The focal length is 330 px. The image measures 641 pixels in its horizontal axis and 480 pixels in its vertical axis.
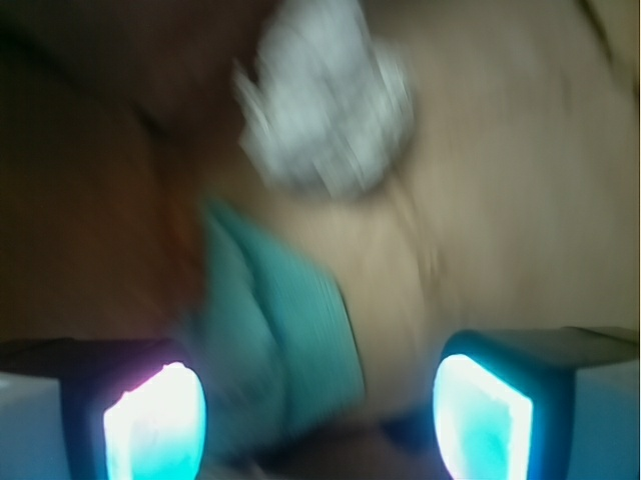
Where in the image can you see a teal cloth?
(275, 336)

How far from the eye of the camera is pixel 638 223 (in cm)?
11.5

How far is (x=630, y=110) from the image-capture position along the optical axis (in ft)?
0.380

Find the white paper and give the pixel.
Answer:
(325, 105)
